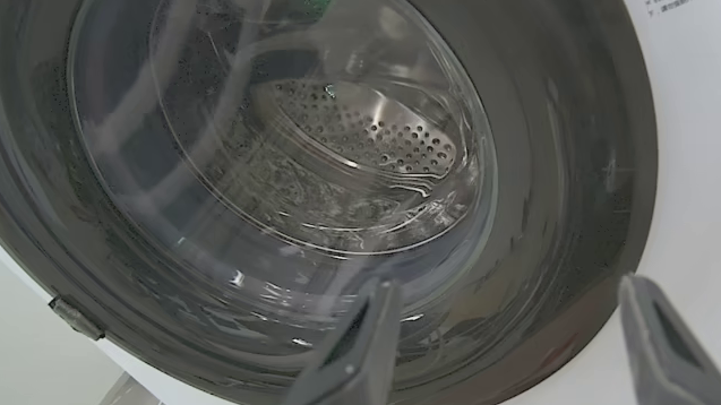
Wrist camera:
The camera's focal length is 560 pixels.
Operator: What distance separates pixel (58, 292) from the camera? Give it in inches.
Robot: 20.8 in.
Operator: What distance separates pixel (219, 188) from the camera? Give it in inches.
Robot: 20.6 in.
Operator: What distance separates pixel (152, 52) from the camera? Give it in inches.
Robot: 17.7 in.
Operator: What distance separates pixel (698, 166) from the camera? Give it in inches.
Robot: 13.5 in.
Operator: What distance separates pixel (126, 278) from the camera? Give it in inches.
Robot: 20.4 in.
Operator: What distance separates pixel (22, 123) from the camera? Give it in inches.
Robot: 18.0 in.
